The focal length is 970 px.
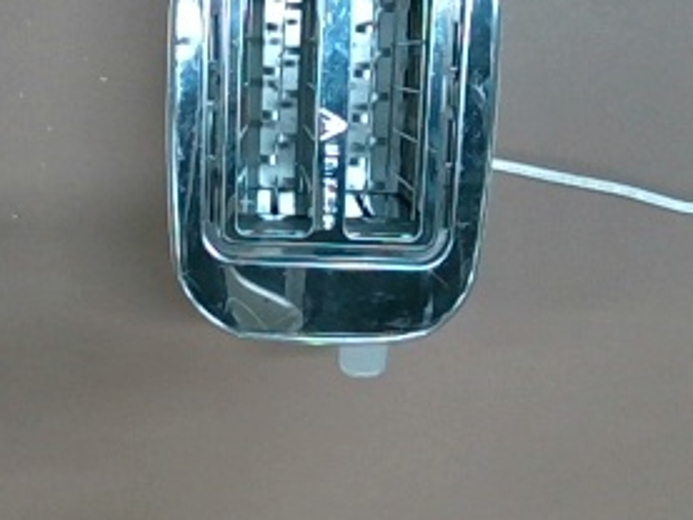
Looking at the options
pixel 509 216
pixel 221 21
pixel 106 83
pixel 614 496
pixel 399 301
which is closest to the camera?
pixel 221 21

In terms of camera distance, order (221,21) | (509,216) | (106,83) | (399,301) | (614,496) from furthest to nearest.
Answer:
1. (614,496)
2. (509,216)
3. (106,83)
4. (399,301)
5. (221,21)

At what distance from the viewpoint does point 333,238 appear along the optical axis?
46.8cm

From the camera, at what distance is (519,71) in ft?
2.08

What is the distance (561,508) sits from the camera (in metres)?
0.70

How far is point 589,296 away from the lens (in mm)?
670

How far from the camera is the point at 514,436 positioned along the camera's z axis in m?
0.69

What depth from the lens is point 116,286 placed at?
0.64m

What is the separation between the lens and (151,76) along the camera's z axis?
616 mm

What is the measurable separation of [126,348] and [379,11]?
30.7cm

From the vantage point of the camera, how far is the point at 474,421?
0.68 metres

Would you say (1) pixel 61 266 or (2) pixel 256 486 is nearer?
(1) pixel 61 266

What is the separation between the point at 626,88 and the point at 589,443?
24.5cm

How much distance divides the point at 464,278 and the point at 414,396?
0.708 ft

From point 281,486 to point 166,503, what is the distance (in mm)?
81

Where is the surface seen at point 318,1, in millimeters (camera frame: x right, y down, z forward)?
(-13, -121, 447)

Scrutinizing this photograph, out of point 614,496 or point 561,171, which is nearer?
point 561,171

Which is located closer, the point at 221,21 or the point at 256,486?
the point at 221,21

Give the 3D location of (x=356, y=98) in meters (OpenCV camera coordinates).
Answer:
(0.004, -0.080, 0.477)

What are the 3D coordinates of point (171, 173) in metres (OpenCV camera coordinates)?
(-0.084, -0.041, 0.457)

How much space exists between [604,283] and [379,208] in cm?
23.6

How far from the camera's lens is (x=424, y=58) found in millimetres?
458

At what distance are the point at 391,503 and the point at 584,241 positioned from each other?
225mm
